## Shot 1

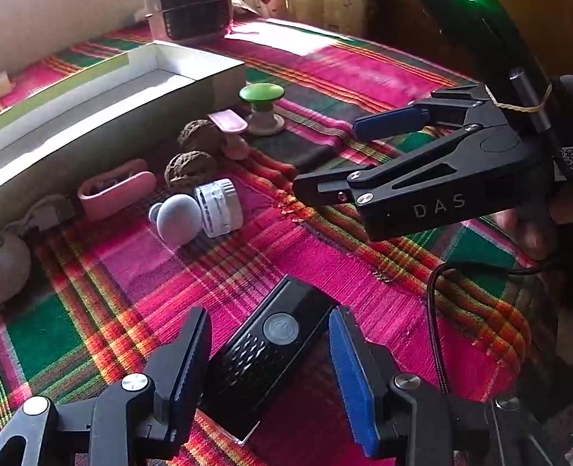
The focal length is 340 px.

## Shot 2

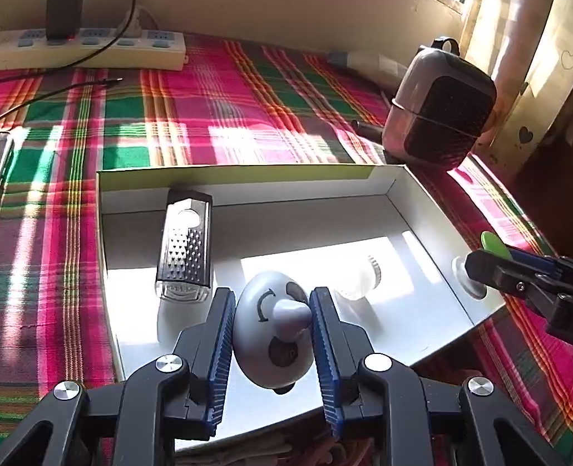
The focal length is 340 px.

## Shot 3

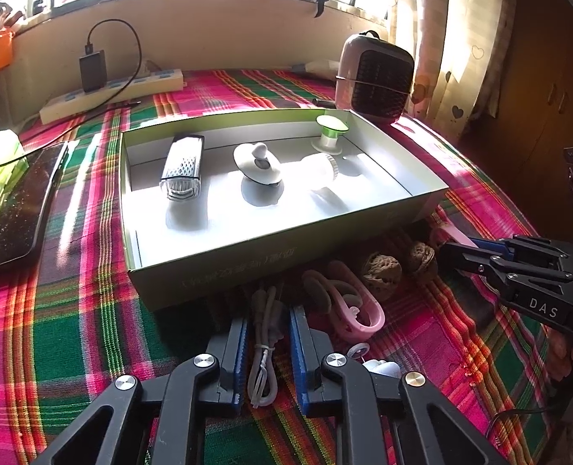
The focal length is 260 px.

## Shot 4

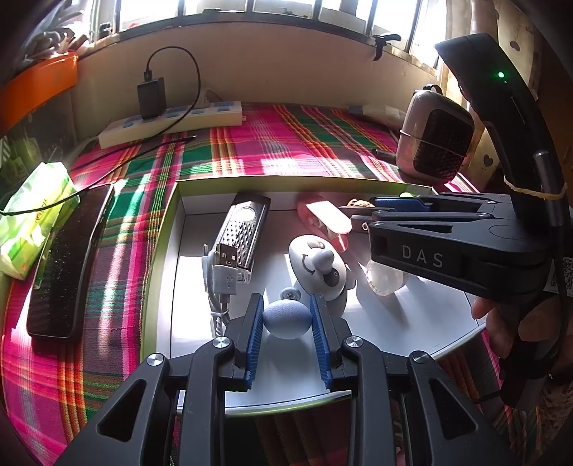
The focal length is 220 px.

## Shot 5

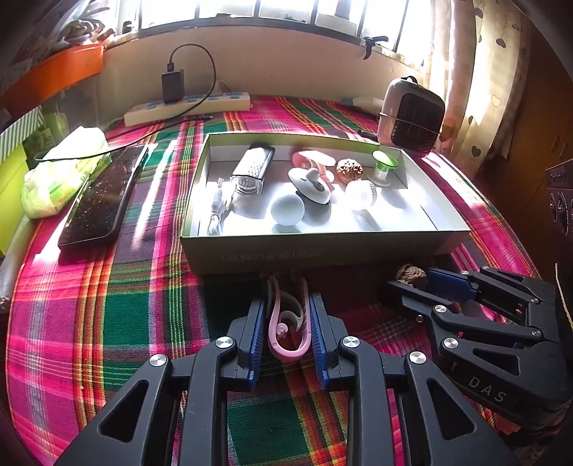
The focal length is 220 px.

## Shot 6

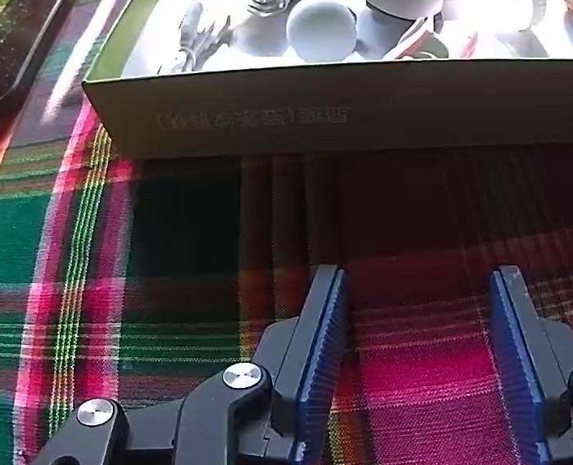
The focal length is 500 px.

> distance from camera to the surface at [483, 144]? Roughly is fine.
14cm
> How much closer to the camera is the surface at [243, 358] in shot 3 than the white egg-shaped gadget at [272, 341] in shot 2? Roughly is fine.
3cm
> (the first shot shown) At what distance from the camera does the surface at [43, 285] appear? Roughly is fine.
15cm
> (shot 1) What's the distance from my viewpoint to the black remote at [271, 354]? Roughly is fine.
11cm
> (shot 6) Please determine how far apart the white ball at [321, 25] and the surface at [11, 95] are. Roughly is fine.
15cm
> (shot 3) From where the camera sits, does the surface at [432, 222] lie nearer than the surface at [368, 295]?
no
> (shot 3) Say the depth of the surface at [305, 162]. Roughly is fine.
19cm
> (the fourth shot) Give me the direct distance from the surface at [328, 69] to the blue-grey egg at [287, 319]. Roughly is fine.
52cm
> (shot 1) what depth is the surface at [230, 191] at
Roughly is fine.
17cm
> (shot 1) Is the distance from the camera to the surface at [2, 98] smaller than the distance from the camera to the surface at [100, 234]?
no
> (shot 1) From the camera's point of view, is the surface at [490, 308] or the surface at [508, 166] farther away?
the surface at [490, 308]
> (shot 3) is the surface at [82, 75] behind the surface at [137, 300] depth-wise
yes
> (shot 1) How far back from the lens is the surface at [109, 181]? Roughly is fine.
19cm
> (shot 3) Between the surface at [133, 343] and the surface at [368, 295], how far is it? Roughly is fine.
12cm
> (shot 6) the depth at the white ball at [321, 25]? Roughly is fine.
16cm
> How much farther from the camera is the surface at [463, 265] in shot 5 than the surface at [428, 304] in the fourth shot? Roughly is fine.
4cm
